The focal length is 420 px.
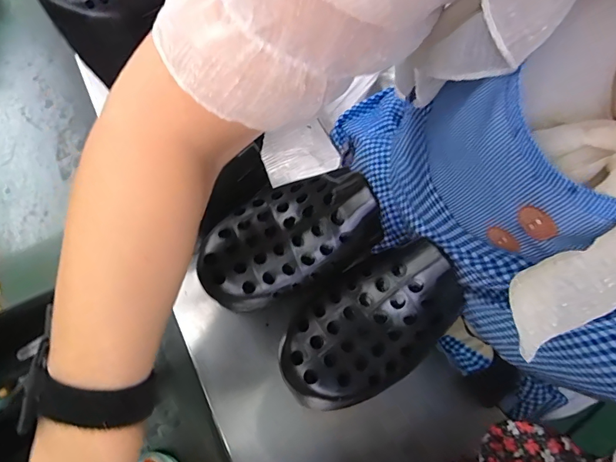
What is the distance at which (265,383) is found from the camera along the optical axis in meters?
0.386

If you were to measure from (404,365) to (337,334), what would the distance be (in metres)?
0.051

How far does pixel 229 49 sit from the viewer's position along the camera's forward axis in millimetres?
161

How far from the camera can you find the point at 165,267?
0.205 metres

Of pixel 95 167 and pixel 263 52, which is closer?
pixel 263 52

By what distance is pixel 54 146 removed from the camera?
482mm

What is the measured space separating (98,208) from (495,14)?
0.181 meters

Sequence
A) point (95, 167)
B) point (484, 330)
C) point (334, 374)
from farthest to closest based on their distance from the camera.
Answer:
point (484, 330) > point (334, 374) > point (95, 167)

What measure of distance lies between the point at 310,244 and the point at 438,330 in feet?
0.350

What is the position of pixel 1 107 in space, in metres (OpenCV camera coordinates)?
(-0.382, -0.153, 0.490)

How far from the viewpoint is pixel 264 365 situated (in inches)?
14.95

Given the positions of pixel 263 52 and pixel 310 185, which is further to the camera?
pixel 310 185

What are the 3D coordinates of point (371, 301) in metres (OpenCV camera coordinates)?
(0.040, 0.046, 0.276)

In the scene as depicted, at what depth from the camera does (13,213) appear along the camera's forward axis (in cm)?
44.5

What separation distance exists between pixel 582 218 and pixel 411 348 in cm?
14.6

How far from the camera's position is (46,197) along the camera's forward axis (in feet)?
1.505

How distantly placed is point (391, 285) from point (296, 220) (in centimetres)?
7.4

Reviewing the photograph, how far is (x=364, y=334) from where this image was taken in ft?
0.899

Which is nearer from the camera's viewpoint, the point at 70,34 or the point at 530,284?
the point at 530,284

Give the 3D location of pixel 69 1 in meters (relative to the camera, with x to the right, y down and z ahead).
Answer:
(-0.219, -0.210, 0.365)

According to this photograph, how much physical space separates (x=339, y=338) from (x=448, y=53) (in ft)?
0.571

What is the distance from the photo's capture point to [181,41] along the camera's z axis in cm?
16.2

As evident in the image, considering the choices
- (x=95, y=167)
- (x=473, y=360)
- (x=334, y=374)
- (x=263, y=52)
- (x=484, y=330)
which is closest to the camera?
(x=263, y=52)
